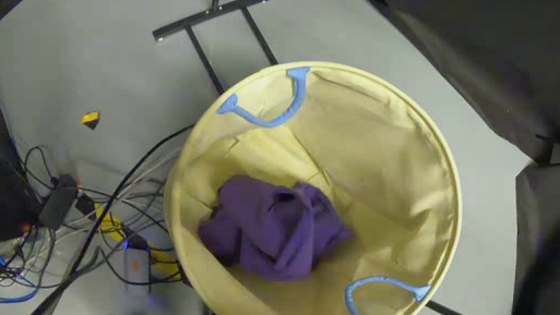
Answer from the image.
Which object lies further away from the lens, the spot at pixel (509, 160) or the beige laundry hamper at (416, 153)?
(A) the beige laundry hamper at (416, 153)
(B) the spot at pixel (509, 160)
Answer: (B) the spot at pixel (509, 160)
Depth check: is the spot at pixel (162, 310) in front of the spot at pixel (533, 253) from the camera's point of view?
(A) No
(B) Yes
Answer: (B) Yes
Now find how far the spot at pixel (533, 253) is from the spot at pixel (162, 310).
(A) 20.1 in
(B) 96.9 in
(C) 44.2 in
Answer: (C) 44.2 in
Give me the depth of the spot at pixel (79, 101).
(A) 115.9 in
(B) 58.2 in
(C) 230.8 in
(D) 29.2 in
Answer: (D) 29.2 in
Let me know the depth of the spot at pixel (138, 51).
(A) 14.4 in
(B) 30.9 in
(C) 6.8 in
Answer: (B) 30.9 in
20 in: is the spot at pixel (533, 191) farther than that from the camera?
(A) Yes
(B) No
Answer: (A) Yes
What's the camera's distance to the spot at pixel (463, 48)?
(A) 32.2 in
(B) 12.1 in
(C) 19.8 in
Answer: (A) 32.2 in
